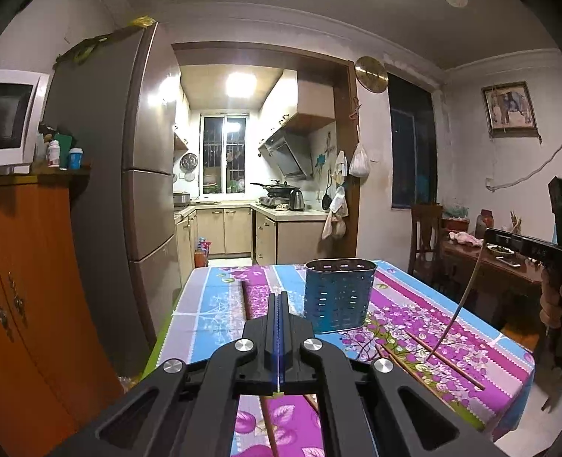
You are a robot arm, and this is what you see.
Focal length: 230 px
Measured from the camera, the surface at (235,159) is 362 cm away.
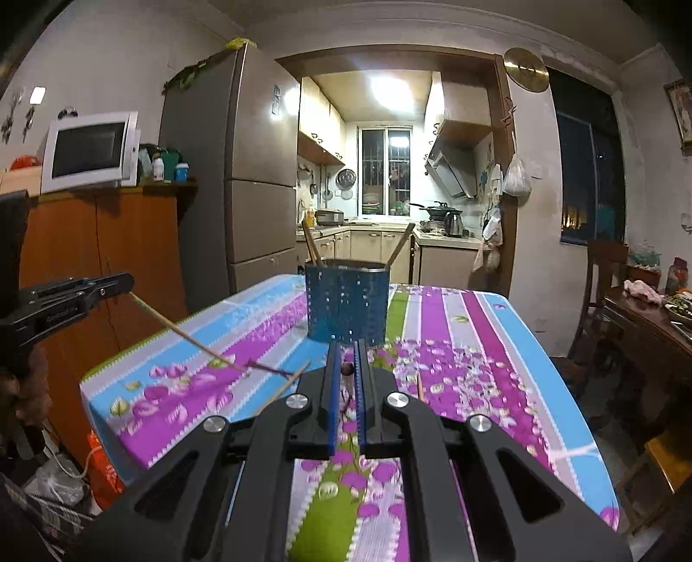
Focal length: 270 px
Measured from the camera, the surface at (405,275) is 324 cm away.
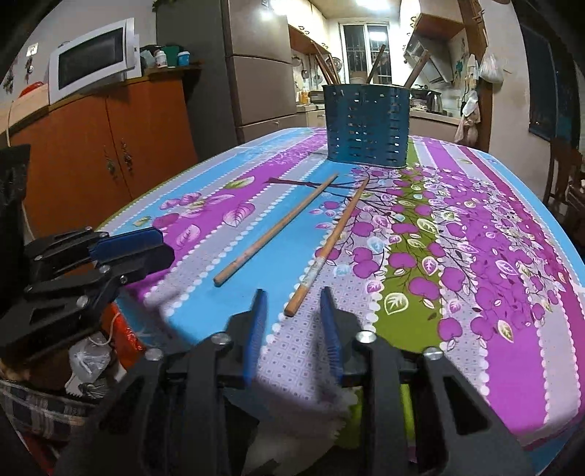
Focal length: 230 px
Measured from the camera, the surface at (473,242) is 17 cm away.
